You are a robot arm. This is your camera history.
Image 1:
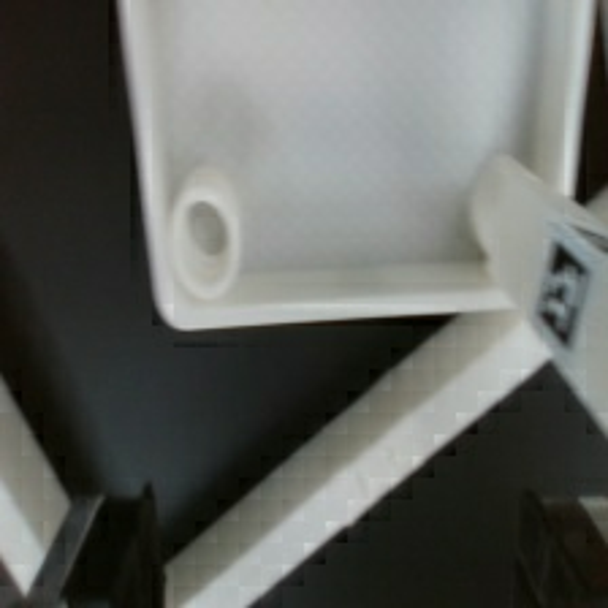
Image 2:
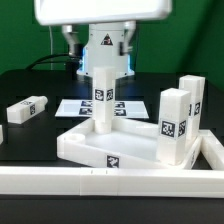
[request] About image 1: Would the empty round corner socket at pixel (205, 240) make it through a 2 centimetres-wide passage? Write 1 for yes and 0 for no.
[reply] 0
